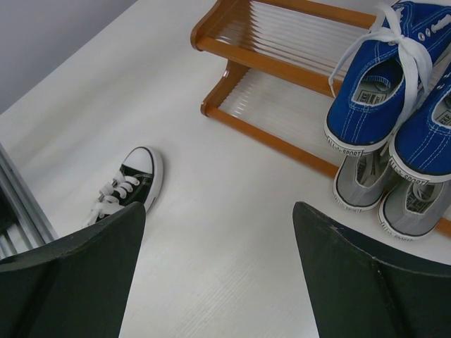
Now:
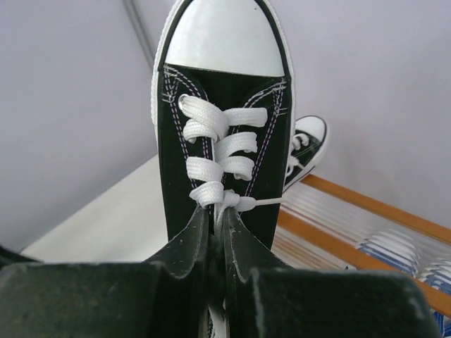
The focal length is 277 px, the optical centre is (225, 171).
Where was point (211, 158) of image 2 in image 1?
moved
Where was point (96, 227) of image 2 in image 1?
[77, 83]
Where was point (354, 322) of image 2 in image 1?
on the gripper
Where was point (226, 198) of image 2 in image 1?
moved
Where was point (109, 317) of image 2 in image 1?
on the gripper
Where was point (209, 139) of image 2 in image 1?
moved
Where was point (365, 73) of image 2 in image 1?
out of view
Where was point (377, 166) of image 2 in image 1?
out of view
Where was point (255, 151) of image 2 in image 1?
moved
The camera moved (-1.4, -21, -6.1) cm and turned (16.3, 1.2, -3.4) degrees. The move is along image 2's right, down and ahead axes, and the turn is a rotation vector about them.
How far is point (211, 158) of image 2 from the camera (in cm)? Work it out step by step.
Same point in image 1: it moved, so can't triangulate
Depth ~ 13.9 cm
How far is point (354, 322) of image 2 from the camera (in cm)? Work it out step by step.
Same point in image 1: it moves with the camera, so can't triangulate
Depth ~ 3.0 cm
